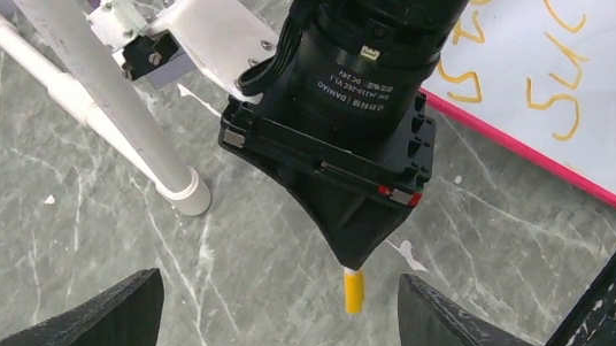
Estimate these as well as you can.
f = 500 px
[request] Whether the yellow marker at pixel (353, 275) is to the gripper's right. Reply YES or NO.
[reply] YES.
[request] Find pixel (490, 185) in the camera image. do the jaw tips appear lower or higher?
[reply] Lower.
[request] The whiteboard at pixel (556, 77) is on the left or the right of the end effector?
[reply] Right.
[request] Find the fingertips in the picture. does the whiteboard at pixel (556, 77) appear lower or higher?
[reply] Higher.
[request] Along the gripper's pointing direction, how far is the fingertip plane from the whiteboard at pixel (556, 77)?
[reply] 224mm.
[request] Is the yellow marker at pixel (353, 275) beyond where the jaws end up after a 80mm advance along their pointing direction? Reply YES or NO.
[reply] YES.
